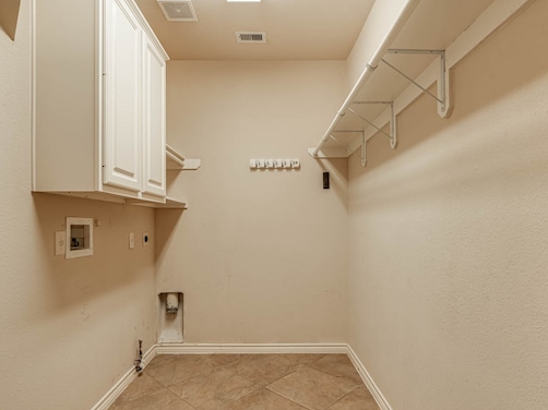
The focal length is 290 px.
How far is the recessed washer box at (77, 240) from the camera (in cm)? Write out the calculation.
Edges: (78, 217), (78, 257)
Physical span ≈ 22.3 cm
Span in the image = 257 − 217 = 40 px
Depth = focal length × physical span / span in the image = 290 × 22.3 / 40 = 161.7 cm
